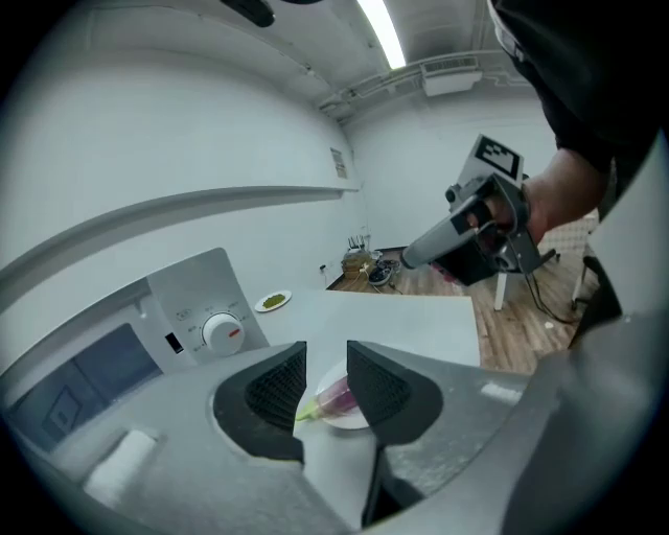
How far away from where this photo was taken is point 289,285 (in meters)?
1.704

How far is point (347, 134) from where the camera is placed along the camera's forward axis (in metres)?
2.978

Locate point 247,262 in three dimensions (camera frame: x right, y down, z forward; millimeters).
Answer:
(-763, 8, 1307)

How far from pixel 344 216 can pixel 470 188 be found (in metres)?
2.779

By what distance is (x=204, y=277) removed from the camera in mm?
130

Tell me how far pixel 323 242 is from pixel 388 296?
1878 millimetres

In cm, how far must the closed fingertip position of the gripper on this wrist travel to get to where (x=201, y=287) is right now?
14.0

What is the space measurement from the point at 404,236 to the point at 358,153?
206.4cm

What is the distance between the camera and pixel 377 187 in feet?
10.015

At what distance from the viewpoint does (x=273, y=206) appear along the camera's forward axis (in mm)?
1558

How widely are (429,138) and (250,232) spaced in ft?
10.688

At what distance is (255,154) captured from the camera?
1246 millimetres

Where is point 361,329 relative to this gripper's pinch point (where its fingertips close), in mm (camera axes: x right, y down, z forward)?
(57, 103, 235)

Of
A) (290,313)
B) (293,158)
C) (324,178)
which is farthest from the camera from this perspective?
(324,178)

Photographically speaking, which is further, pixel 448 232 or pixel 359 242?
pixel 359 242

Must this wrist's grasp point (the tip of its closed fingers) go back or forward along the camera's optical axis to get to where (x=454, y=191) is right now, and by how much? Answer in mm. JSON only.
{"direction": "forward", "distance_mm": 51}

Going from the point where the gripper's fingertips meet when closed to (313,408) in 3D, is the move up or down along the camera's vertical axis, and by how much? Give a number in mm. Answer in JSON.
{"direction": "down", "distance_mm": 174}

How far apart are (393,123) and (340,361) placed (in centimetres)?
375.8

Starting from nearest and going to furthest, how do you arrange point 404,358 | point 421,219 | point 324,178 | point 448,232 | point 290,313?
point 404,358, point 448,232, point 290,313, point 324,178, point 421,219

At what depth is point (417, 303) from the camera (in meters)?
0.370

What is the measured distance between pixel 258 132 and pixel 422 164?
2687mm

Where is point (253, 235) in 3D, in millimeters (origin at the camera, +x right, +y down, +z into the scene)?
(-738, -245, 1369)

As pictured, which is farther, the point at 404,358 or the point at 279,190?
the point at 279,190

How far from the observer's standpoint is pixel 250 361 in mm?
75

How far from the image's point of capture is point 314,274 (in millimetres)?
2071

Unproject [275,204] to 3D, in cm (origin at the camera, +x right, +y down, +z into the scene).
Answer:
(-61.3, -61.7, 157.8)

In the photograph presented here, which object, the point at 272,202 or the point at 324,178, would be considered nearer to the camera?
the point at 272,202
